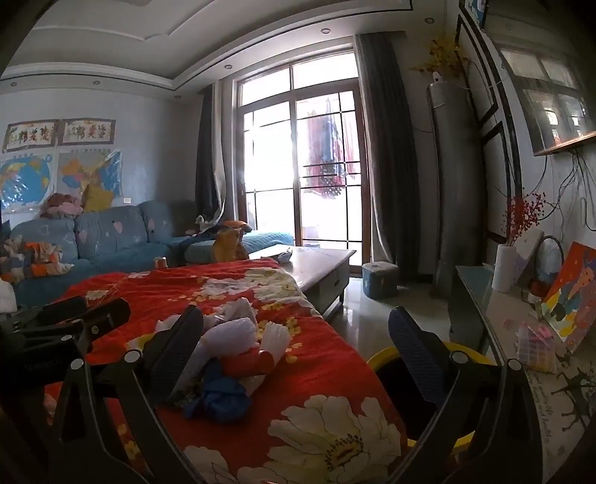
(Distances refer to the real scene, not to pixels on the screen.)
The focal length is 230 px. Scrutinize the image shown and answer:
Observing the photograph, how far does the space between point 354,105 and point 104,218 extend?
3.11 m

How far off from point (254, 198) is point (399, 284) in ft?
6.71

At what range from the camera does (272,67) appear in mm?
2372

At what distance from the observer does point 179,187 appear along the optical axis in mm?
3130

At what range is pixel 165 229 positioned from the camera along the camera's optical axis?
2645 mm

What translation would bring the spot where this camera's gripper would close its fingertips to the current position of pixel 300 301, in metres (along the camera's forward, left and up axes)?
(0.363, -0.009, -0.086)

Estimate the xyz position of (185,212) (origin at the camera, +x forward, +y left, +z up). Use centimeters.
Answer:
(295.4, 156.9, 46.5)

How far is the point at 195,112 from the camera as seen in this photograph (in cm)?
292.3

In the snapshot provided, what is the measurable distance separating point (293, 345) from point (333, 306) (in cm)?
128.8

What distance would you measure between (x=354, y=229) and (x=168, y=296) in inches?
86.03

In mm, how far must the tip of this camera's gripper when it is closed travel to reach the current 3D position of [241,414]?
159

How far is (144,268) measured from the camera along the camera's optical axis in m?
1.72

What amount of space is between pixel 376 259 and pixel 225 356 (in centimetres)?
199.7

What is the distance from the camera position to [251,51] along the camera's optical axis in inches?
76.41

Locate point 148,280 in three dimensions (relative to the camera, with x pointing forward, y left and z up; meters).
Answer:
(0.660, 0.508, -0.123)

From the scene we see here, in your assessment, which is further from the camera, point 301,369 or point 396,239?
point 396,239

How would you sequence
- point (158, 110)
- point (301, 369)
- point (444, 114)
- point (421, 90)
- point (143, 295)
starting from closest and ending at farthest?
point (301, 369), point (143, 295), point (444, 114), point (421, 90), point (158, 110)

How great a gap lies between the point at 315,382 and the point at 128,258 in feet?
7.01

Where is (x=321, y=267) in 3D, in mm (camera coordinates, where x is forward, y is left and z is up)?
(1312, -144, -131)

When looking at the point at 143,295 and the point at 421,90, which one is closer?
the point at 143,295

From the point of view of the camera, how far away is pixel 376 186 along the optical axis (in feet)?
6.10

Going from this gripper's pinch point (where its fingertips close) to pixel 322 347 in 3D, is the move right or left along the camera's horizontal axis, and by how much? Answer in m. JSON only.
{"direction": "right", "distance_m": 0.040}

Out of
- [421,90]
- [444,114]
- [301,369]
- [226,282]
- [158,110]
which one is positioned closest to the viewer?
[301,369]

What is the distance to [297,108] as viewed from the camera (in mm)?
2415

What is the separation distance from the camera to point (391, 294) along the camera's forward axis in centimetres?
176.7

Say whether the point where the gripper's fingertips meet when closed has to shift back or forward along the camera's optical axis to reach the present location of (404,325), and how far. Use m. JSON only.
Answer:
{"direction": "back", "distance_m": 0.036}

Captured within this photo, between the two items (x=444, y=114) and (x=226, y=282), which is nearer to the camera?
(x=226, y=282)
